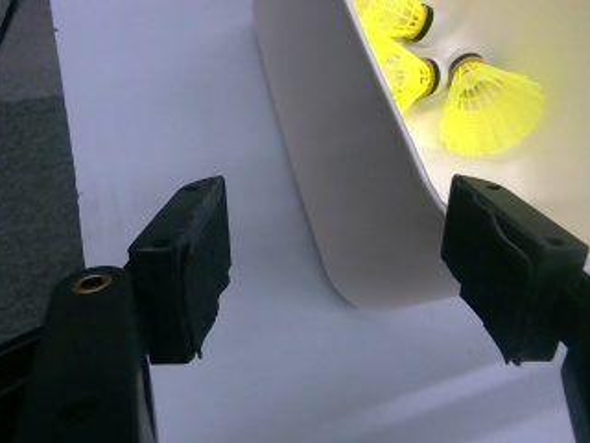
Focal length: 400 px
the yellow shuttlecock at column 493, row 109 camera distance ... 272 mm.
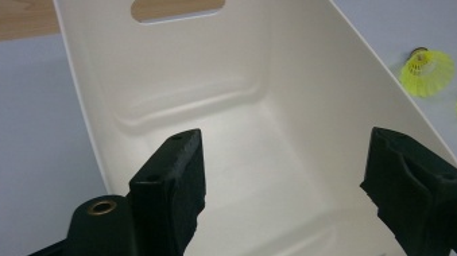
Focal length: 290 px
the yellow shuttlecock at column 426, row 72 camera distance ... 420 mm.
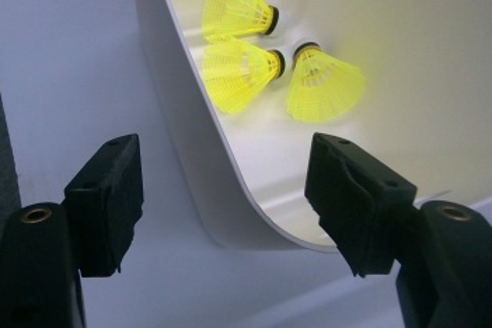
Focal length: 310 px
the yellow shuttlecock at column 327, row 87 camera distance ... 267 mm.
